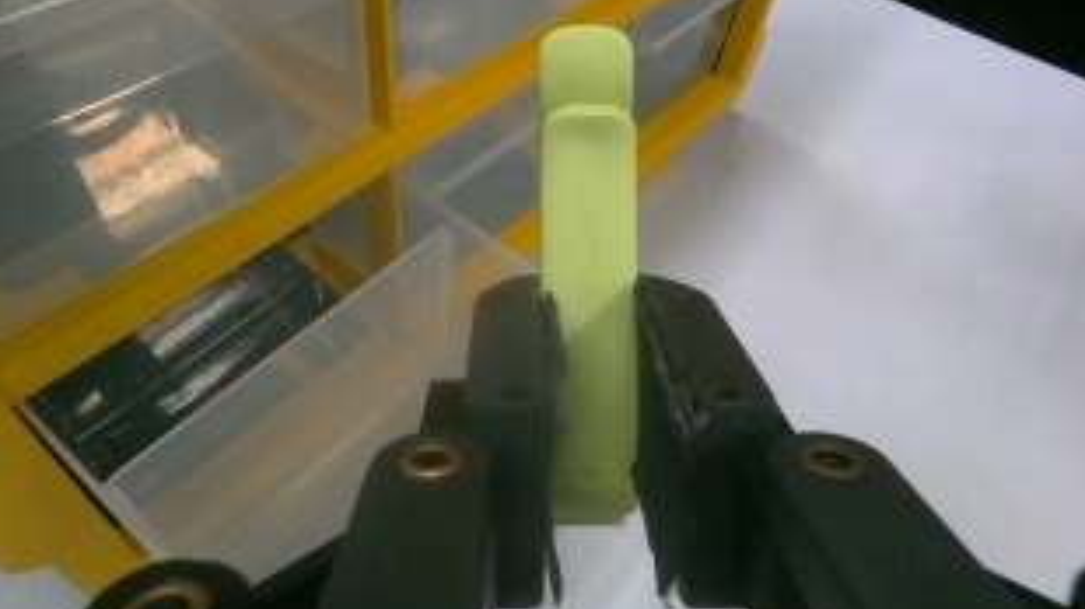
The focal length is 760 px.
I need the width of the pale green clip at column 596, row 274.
1.1 cm

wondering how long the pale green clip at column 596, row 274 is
5.8 cm

